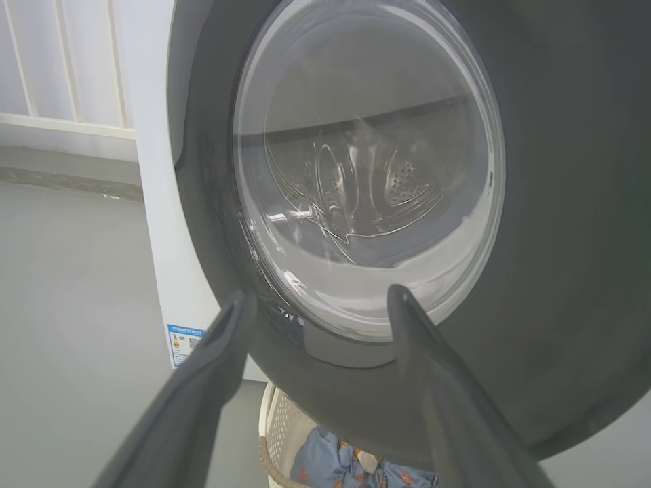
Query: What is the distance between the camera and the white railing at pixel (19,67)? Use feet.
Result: 4.2 feet
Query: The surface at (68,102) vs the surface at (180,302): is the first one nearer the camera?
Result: No
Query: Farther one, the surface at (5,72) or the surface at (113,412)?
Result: The surface at (5,72)
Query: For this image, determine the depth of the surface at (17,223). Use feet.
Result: 3.6 feet
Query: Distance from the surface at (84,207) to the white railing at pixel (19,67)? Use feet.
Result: 2.0 feet
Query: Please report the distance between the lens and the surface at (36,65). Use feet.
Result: 4.2 feet
